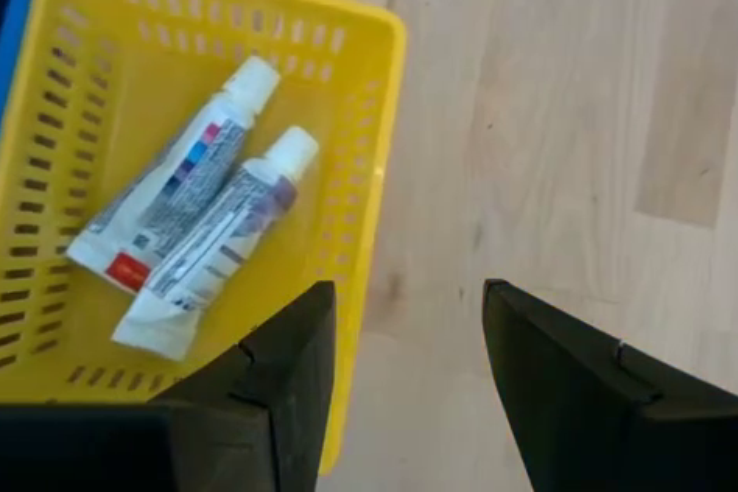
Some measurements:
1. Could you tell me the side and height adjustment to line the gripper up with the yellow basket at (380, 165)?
0.4 centimeters to the left / 1.4 centimeters up
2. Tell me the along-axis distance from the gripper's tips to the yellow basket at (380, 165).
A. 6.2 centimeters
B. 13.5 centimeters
A
